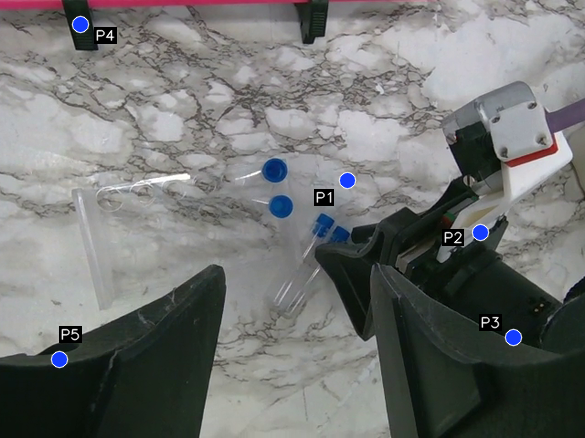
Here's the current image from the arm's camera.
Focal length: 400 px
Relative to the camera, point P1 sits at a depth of 32 cm.
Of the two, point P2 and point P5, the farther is point P2.
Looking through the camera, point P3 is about 18 cm away.
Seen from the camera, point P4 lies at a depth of 24 cm.
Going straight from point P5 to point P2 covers 19 cm.
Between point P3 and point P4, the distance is 29 cm.
